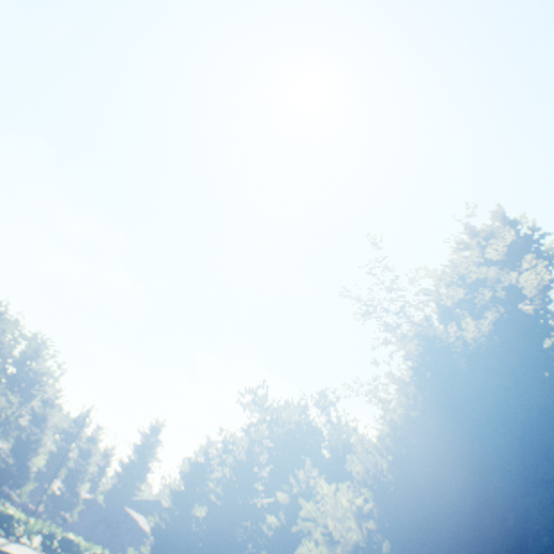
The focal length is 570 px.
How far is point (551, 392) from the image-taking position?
62.2 ft

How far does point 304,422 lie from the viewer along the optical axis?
6218 centimetres

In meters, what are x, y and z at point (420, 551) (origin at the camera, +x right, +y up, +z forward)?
(5.47, -10.52, 22.43)

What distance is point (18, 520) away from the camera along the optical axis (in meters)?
44.9

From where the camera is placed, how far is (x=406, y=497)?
2393 cm

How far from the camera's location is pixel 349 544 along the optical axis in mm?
23446

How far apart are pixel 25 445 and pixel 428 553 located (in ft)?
208

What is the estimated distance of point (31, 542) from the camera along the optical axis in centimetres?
4592

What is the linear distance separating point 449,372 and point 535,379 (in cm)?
563

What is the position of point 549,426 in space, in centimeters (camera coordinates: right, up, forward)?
(1021, -562, 2204)

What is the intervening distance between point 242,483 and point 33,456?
42793 mm

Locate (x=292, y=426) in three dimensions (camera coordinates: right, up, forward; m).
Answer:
(1.52, -16.14, 62.34)

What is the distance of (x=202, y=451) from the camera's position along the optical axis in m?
45.3

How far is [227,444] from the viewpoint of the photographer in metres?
58.2

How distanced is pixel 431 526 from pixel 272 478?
3695 cm

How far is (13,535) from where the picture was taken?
147 feet
